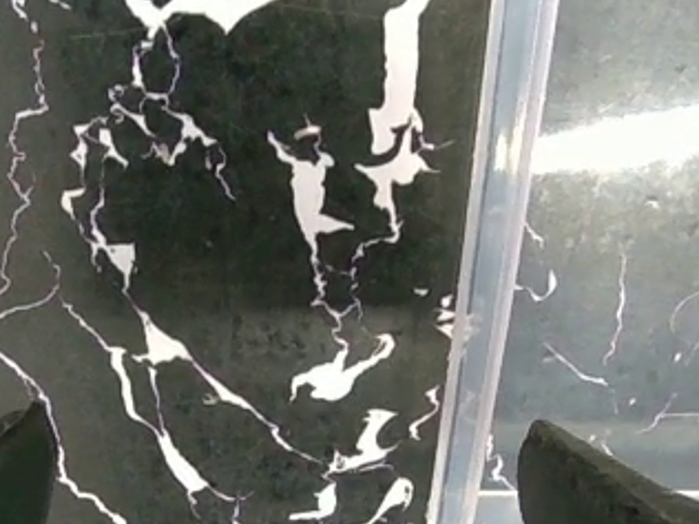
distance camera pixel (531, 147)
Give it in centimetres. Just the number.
15.3

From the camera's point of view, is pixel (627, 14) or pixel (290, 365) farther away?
pixel (290, 365)

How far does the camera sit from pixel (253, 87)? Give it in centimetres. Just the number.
14.5

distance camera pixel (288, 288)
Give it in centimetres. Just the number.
16.3

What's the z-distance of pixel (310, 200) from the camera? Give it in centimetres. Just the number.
15.5

